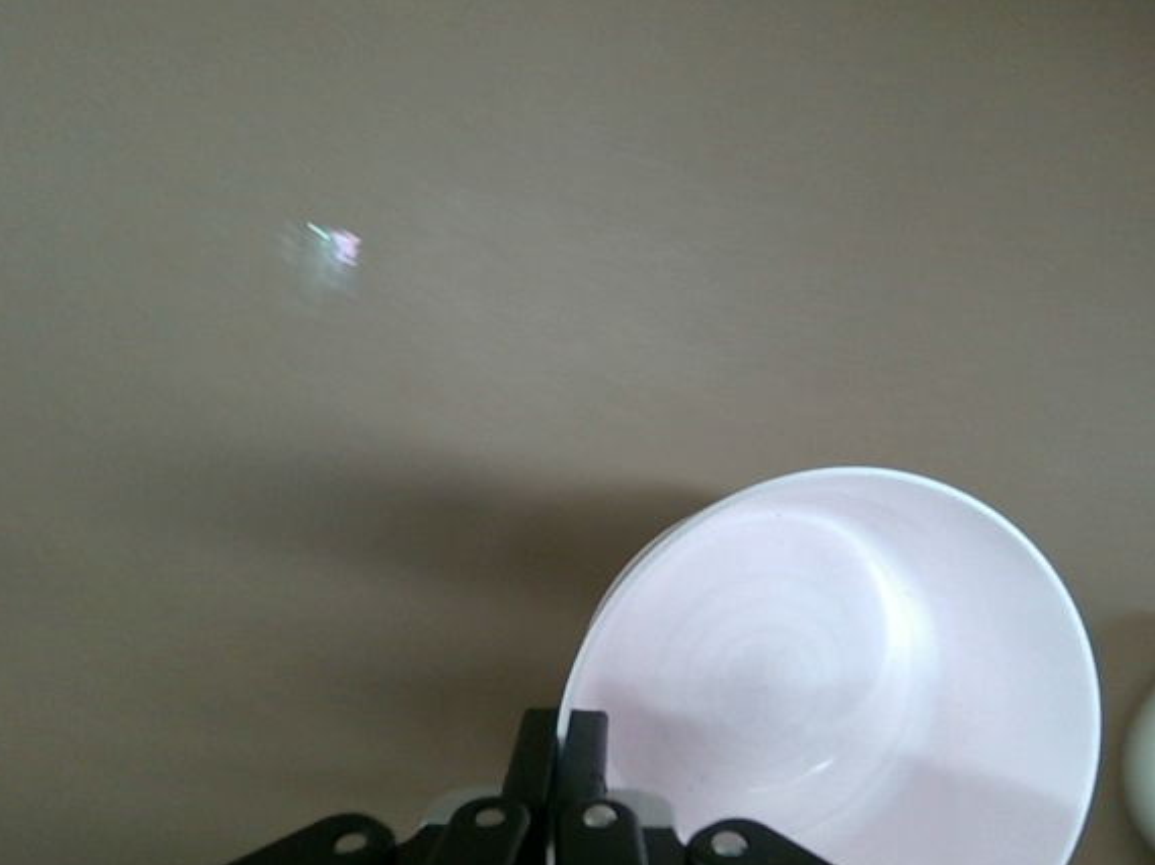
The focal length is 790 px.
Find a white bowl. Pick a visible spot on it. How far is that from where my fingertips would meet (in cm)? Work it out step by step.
Where the fingertips would meet: pixel (562, 757), depth ≈ 16.4 cm
White bowl: pixel (841, 659), depth ≈ 18.8 cm
Forward = object depth - fingertip depth = 18.8 - 16.4 = 2.4 cm
Right of the fingertips ≈ 6.6 cm
Down from the fingertips ≈ -1.4 cm
Straight-line distance = √(forward² + right² + down²) = √(2.4² + 6.6² + (-1.4)²) = 7.2 cm
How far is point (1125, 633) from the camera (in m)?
0.314
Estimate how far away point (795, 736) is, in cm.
18.9
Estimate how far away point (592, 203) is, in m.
0.281
